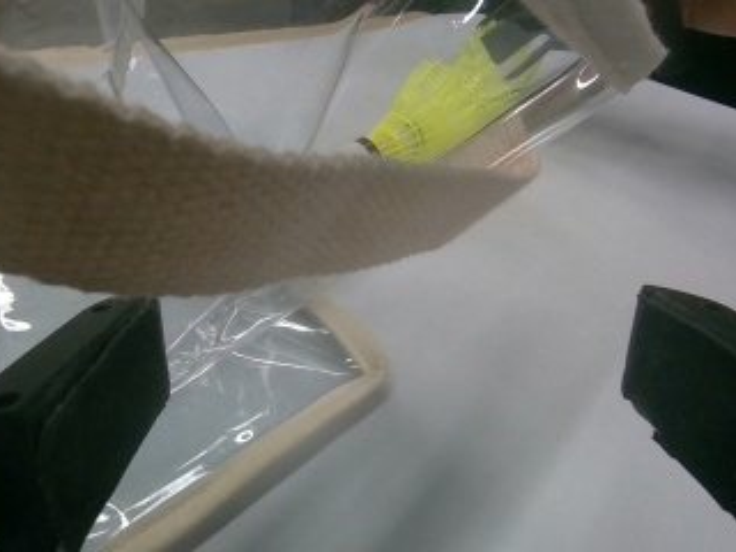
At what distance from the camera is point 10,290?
190 millimetres

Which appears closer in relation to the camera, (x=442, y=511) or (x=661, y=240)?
(x=442, y=511)

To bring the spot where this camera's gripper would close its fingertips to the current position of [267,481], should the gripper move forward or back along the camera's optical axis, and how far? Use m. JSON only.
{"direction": "forward", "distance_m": 0.038}

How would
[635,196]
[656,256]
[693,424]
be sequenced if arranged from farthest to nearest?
1. [635,196]
2. [656,256]
3. [693,424]

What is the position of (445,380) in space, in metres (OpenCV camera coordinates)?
(0.030, 0.041, 0.196)

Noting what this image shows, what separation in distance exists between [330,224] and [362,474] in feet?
0.39

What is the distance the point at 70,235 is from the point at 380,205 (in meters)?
0.04

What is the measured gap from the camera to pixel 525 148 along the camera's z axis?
13.1 cm

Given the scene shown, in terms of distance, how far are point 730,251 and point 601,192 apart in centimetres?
8.0

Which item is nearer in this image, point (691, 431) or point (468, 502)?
point (691, 431)

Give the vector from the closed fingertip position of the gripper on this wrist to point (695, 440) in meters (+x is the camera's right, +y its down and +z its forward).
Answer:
(0.046, 0.018, -0.035)

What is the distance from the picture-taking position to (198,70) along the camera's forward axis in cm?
38.9

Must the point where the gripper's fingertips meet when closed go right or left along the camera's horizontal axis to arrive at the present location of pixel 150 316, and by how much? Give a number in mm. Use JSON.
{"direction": "left", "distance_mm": 40}

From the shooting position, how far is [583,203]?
31.7 cm

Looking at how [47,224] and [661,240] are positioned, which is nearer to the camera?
[47,224]

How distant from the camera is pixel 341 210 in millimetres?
64

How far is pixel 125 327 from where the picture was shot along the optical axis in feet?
0.24

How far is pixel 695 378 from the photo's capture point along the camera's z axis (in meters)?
0.08

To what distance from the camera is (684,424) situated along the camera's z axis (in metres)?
0.08

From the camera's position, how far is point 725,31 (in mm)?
352

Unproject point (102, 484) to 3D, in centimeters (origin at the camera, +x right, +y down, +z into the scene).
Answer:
(-3.8, 3.0, 6.9)

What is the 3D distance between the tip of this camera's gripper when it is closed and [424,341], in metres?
0.10

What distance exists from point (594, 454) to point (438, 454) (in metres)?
0.06

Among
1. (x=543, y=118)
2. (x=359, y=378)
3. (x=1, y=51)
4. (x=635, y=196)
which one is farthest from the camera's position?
(x=635, y=196)

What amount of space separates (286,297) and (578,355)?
12.7 cm

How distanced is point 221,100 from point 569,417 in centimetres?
30.6

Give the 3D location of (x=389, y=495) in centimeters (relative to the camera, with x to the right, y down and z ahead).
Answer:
(0.7, 6.9, 15.8)
